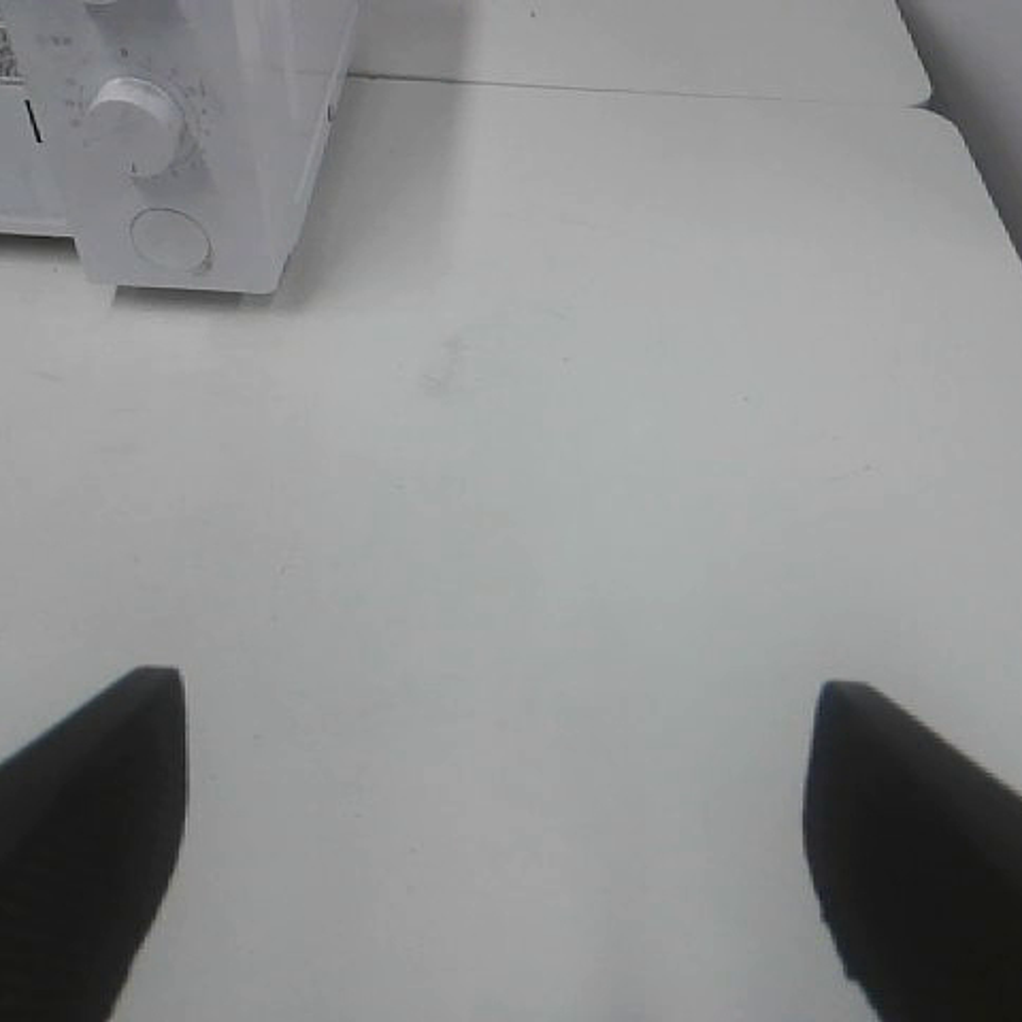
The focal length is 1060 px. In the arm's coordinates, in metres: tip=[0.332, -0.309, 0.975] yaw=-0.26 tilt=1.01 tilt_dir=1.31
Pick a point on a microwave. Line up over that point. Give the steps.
Microwave: pixel (147, 128)
Spot straight below the gripper: below the image
Offset right in the image ≈ -0.141 m
Offset up in the image ≈ 0.332 m
Image right, in the arm's axes = (cos(yaw), sin(yaw)) = (cos(-0.26), sin(-0.26)) = (0.966, -0.257)
Image up, in the arm's axes = (-sin(yaw), cos(yaw)) = (0.257, 0.966)
Move = offset right · image right + offset up · image up = -0.141 · (0.966, -0.257) + 0.332 · (0.257, 0.966) = (-0.051, 0.357) m
Goal = tip + move = (0.332, -0.309) + (-0.051, 0.357) = (0.281, 0.048) m
Length of the move = √((-0.051)² + 0.357²) = 0.361 m
Lined up before the move (within 0.02 m)? 0.361 ≥ 0.02, so no
